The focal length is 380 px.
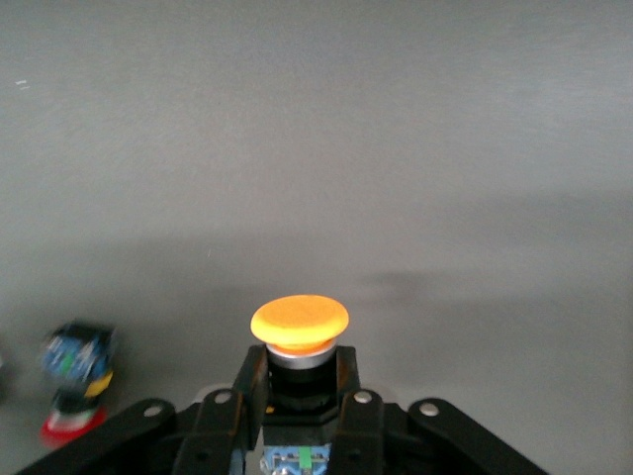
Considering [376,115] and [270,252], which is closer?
[376,115]

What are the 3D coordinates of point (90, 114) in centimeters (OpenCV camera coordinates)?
(-15.4, -8.4, 25.6)

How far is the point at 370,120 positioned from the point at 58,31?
209 mm

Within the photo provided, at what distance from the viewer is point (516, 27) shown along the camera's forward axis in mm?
222

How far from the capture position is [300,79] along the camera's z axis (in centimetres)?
23.9

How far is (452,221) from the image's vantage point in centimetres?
25.1

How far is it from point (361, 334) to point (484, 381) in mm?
95

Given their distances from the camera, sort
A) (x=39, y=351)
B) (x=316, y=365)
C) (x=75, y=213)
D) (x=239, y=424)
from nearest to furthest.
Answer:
(x=239, y=424), (x=316, y=365), (x=75, y=213), (x=39, y=351)

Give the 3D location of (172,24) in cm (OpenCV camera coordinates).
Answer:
(-9.2, -13.5, 23.9)

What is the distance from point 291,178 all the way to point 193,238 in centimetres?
8.2

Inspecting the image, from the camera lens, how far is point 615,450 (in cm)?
27.7

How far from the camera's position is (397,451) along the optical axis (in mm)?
106

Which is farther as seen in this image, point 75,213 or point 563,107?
point 75,213

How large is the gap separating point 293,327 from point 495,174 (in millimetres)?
170

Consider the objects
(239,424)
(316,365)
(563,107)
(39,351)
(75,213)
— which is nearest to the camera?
(239,424)

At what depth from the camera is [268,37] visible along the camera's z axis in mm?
235

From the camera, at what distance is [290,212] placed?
25.9cm

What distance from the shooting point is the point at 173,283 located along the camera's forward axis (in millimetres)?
278

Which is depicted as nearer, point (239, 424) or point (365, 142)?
point (239, 424)

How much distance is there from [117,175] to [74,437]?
19.2 centimetres

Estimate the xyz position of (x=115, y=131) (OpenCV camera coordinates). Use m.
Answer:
(-0.138, -0.073, 0.257)

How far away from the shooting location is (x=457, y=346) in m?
0.270
